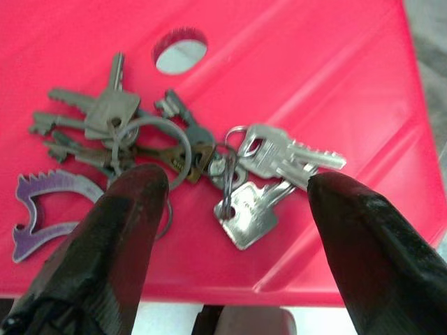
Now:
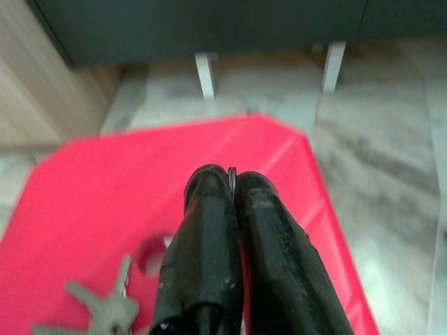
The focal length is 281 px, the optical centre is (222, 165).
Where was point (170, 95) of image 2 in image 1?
out of view
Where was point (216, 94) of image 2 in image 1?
out of view
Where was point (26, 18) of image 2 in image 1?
out of view
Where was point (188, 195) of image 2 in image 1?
on the gripper
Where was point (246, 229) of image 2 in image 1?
on the gripper
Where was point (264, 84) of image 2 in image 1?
out of view
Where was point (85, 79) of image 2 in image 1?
out of view
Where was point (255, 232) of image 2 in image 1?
on the gripper
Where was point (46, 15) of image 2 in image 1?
out of view
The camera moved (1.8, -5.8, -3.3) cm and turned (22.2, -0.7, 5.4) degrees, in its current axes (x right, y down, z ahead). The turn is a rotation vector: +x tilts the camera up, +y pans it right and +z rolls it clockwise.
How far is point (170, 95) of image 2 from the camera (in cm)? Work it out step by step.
Match in image 1: out of view, so can't triangulate
Depth by eye ~ 102.0 cm
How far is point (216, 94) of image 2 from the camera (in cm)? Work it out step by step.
Match in image 1: out of view, so can't triangulate
Depth by eye ~ 98.5 cm
